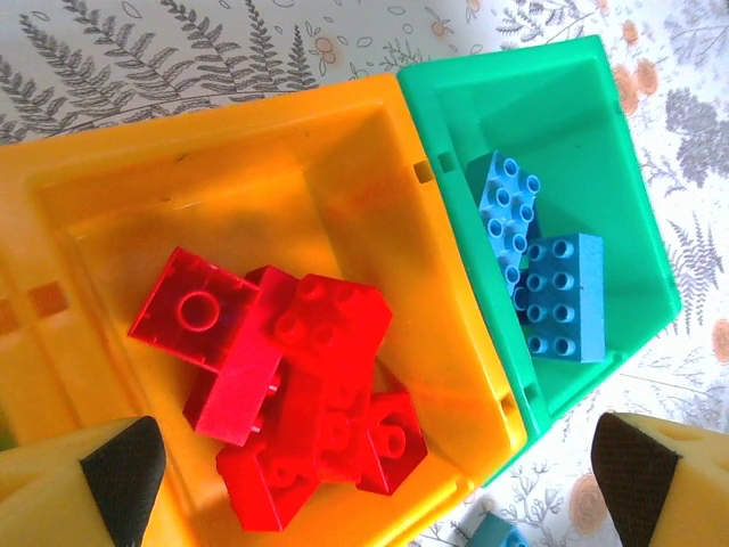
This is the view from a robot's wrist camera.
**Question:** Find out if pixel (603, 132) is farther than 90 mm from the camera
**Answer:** yes

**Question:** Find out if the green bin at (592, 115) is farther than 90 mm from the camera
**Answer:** yes

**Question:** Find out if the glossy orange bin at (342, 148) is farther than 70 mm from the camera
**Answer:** yes

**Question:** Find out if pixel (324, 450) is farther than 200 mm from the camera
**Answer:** no

